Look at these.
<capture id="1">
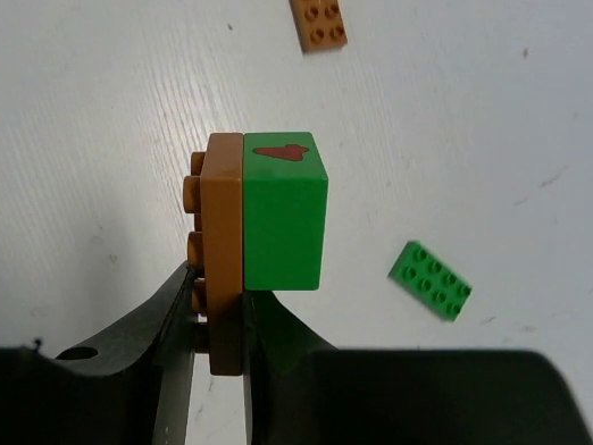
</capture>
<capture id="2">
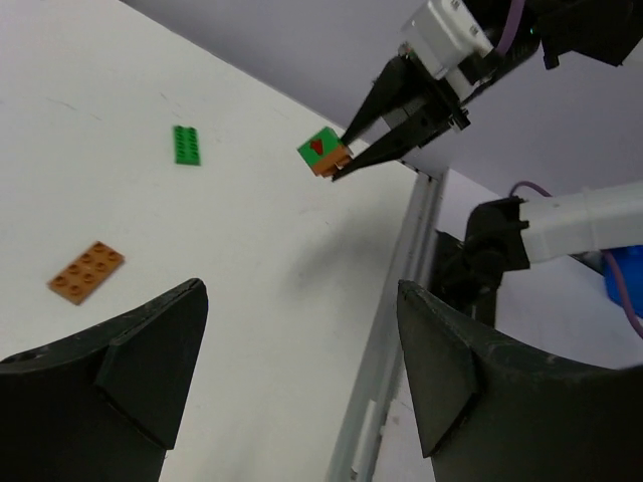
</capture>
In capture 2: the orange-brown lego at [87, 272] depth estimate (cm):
37.5
